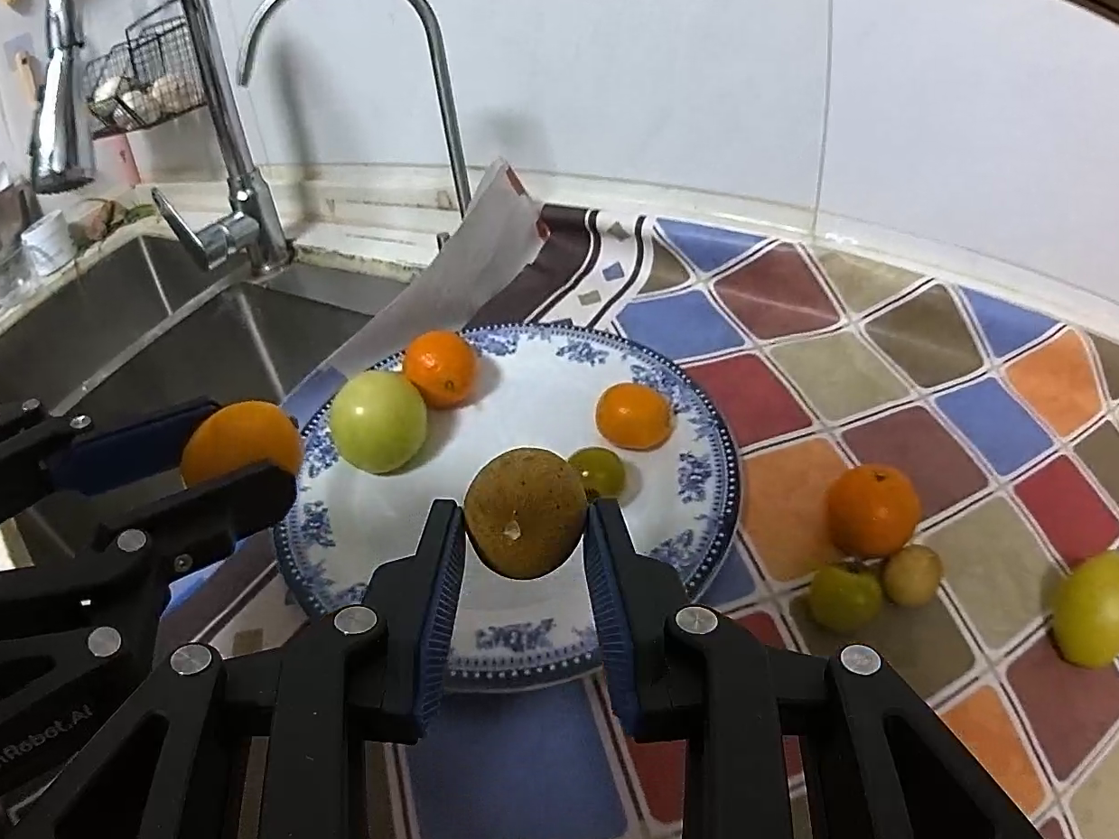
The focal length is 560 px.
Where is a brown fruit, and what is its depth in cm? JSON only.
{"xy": [527, 512], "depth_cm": 11.0}
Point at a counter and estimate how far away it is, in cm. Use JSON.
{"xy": [968, 377], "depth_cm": 27.4}
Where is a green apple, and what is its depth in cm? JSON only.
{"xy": [378, 422], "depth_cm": 25.3}
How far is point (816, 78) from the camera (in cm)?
28.0
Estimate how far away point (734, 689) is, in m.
0.06
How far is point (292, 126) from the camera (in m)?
0.54
